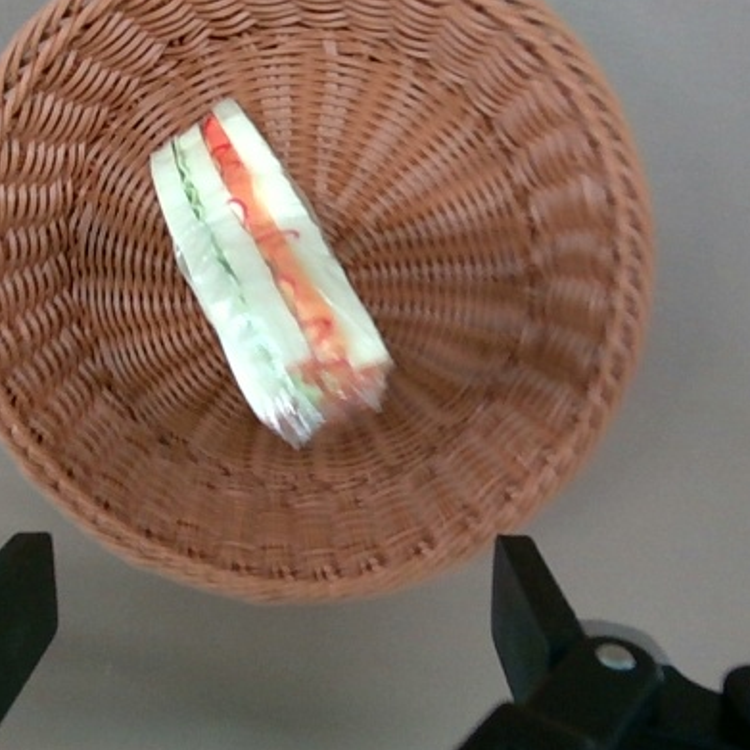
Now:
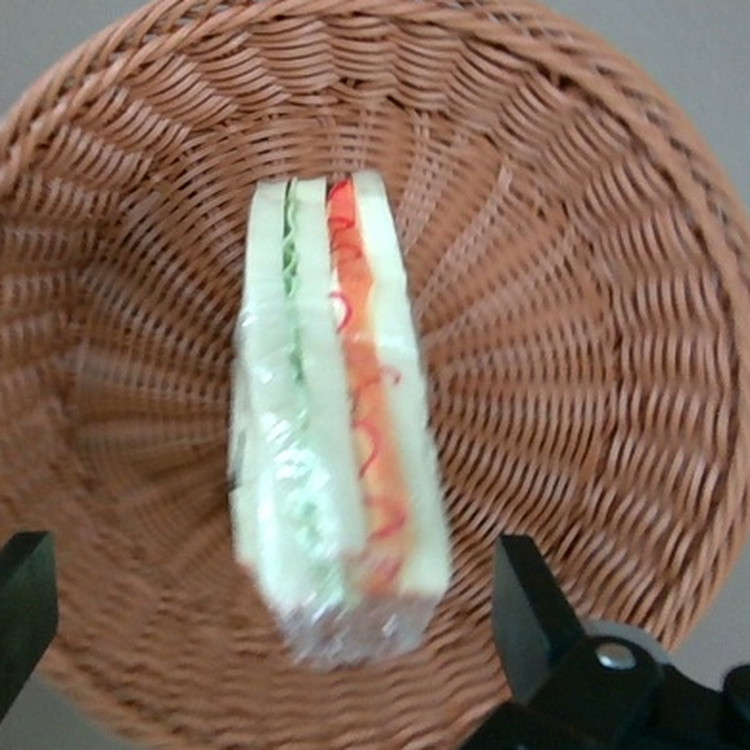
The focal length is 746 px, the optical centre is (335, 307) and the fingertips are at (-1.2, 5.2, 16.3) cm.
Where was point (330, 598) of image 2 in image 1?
[297, 397]
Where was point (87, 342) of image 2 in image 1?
[103, 338]
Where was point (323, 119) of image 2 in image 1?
[174, 81]
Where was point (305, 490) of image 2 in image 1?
[255, 336]
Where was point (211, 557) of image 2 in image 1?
[275, 447]
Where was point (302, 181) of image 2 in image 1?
[181, 135]
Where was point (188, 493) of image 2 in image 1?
[233, 408]
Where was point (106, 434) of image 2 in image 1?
[154, 397]
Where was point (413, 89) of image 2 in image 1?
[222, 21]
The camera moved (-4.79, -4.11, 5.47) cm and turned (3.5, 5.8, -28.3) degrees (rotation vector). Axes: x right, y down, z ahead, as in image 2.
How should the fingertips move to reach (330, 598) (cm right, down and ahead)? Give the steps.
Same point in image 1: (297, 397)
Lens distortion: small
Without the rotation = (297, 397) rotated by (-3.5, -5.8, 28.3) degrees = (173, 395)
Shift in y = 395 − 598 = -203 px
Pixels from centre = 395 − 307 = 88 px
Depth = (focal length × move down − pixels from centre × move ahead) ÷ shift = (746 × (-4.11) − 88 × 5.47) ÷ (-203) = (-3066.06 − 481.36) ÷ (-203) = -3547.42 ÷ (-203) = 17.5 cm
Right of the camera = (x − centre x) × depth ÷ focal length = (330 − 335) × 17.5 ÷ 746 = -0.1 cm
Down from the camera = (y − centre y) × depth ÷ focal length = (598 − 307) × 17.5 ÷ 746 = 6.8 cm
Offset = (right, down, depth) − fingertips = (-0.1, 6.8, 17.5) − (-1.2, 5.2, 16.3) = (1.1, 1.6, 1.2) cm
If I closed now, would that point be between the fingertips? maybe
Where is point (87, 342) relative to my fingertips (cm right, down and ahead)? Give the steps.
Same point in image 1: (103, 338)
Lens distortion: small
Without the rotation = (103, 338) rotated by (-3.5, -5.8, 28.3) degrees = (23, 247)
Shift in y = 247 − 342 = -95 px
Pixels from centre = 247 − 307 = -60 px
Depth = (focal length × move down − pixels from centre × move ahead) ÷ shift = (746 × (-4.11) − (-60) × 5.47) ÷ (-95) = (-3066.06 − (-328.2)) ÷ (-95) = -2737.86 ÷ (-95) = 28.8 cm
Right of the camera = (x − centre x) × depth ÷ focal length = (87 − 335) × 28.8 ÷ 746 = -9.6 cm
Down from the camera = (y − centre y) × depth ÷ focal length = (342 − 307) × 28.8 ÷ 746 = 1.4 cm
Offset = (right, down, depth) − fingertips = (-9.6, 1.4, 28.8) − (-1.2, 5.2, 16.3) = (-8.4, -3.8, 12.5) cm
If I closed now, would that point be between the fingertips? no
